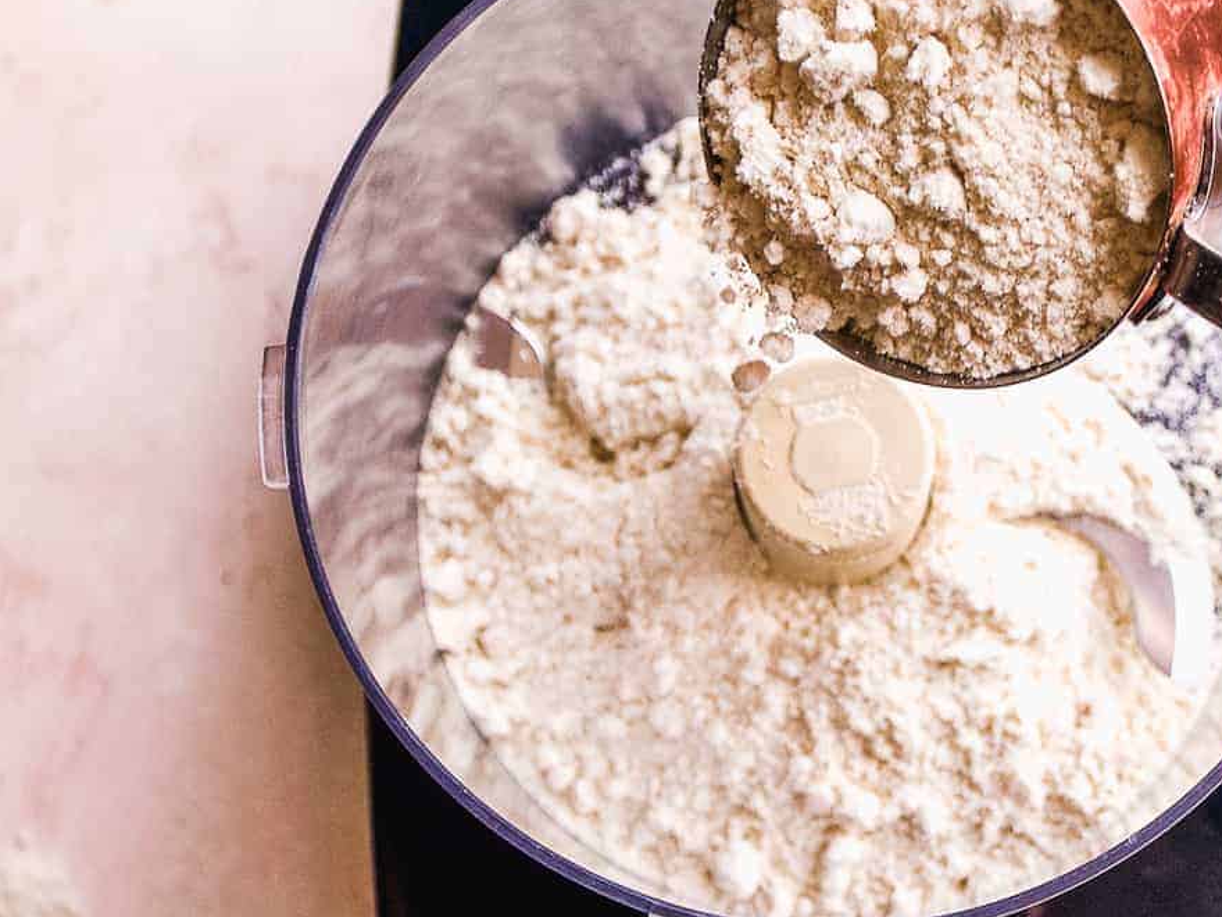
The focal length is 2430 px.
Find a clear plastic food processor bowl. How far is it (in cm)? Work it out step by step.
Pixel: (385, 361)
Endpoints: (415, 71), (1025, 902)
Size in pixels = sqrt((1025 - 415)**2 + (902 - 71)**2) = 1031 px
Physical size ~ 20.1 cm
Depth = focal length * physical size / size in pixels = 2430 * 20.1 / 1031 = 47.4 cm
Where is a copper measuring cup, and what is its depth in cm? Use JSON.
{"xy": [1181, 54], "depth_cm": 38.0}
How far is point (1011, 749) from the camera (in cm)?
44.9
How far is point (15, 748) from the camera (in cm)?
54.8
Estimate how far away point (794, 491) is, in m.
0.443
